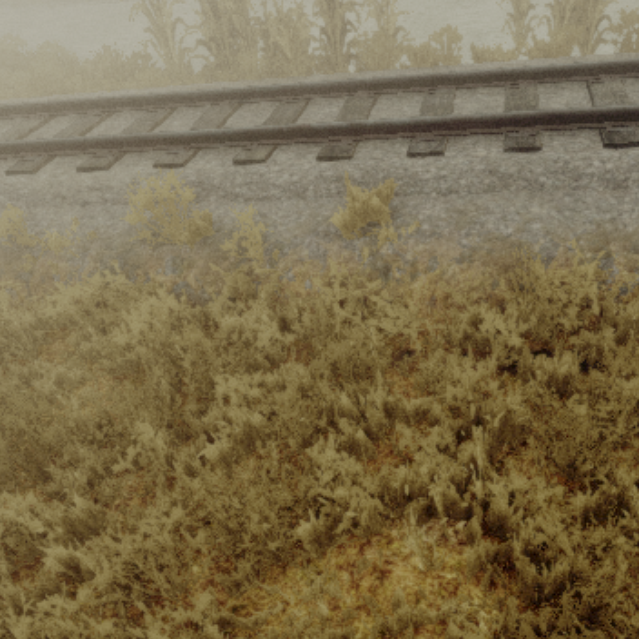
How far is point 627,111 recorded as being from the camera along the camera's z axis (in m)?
5.93

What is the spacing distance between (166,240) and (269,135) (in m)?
2.01

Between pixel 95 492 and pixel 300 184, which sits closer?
pixel 95 492

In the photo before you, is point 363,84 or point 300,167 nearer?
point 300,167

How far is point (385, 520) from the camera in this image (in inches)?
141

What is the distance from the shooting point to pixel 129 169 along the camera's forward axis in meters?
7.34

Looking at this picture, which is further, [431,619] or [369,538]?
[369,538]

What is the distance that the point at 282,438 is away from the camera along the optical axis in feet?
13.9

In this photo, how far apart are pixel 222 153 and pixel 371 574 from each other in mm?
5438

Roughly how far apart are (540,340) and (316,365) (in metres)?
1.93

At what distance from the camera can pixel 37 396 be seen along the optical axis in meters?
5.06

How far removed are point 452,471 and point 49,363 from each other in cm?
363

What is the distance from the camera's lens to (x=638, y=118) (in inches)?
235

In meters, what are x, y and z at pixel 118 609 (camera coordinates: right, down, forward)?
(-1.14, 1.67, 3.28)

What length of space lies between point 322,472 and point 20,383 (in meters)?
2.66

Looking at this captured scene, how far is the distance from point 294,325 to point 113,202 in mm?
3094

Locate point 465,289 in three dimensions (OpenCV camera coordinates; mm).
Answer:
(1190, -221, 4630)

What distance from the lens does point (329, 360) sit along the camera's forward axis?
4287mm

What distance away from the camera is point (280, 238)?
578 cm

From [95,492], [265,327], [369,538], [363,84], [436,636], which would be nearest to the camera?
[436,636]

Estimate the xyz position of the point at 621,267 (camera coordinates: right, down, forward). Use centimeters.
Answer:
(252, -42, 468)

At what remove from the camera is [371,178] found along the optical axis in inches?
245

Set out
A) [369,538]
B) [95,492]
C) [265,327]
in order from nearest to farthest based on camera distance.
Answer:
[369,538] → [95,492] → [265,327]
